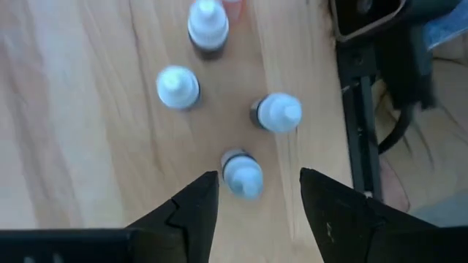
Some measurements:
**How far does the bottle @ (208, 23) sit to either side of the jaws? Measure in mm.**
I'd say 21 mm left.

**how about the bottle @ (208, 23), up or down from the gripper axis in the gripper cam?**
Move up in the image.

